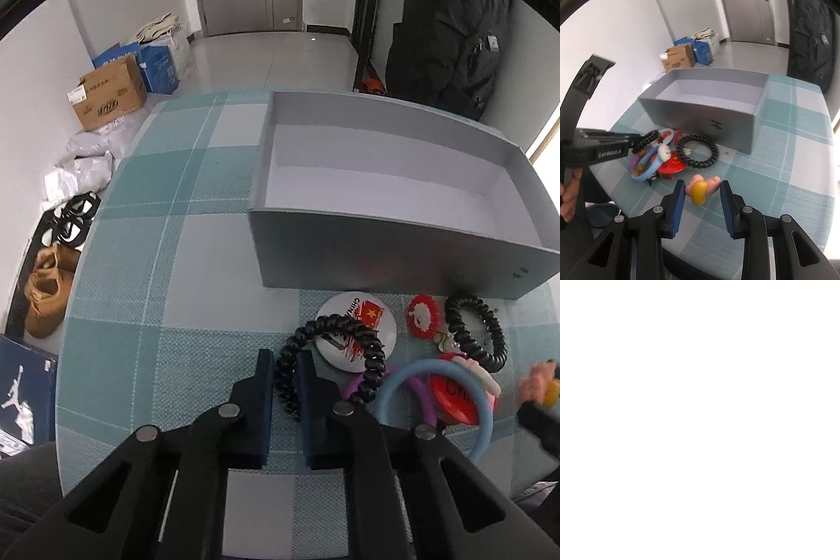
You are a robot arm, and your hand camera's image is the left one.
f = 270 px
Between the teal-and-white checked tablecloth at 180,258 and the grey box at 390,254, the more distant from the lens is the teal-and-white checked tablecloth.
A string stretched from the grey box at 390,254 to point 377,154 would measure 9.7 cm.
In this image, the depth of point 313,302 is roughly 13.6 cm.
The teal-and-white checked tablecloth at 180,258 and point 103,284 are 5.5 cm apart.
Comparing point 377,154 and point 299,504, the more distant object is point 377,154.
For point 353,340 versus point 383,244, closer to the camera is point 383,244.
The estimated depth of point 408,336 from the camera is 12.7 cm.
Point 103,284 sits 14.1 cm from the camera.
